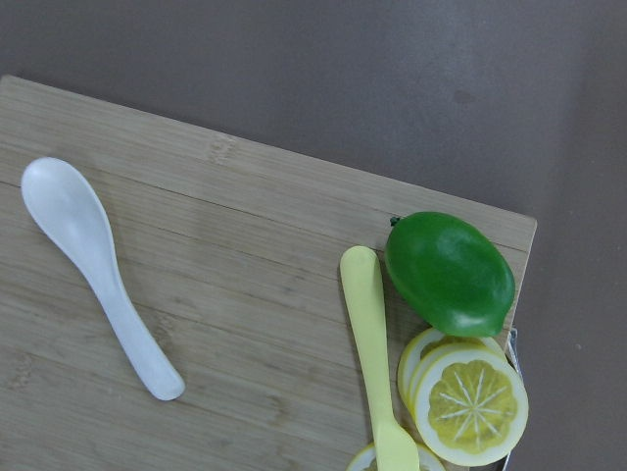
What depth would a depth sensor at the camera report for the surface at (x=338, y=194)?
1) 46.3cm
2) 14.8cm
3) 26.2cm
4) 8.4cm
3) 26.2cm

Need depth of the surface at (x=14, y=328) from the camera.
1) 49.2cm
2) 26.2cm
2) 26.2cm

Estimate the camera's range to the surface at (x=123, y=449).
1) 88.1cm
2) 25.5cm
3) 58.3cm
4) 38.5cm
2) 25.5cm

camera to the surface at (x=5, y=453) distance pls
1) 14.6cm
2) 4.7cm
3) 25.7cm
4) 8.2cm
3) 25.7cm

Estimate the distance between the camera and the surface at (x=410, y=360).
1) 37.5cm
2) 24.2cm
2) 24.2cm

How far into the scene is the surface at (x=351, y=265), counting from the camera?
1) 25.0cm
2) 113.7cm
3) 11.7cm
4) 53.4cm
1) 25.0cm

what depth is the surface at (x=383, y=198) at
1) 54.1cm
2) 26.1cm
2) 26.1cm

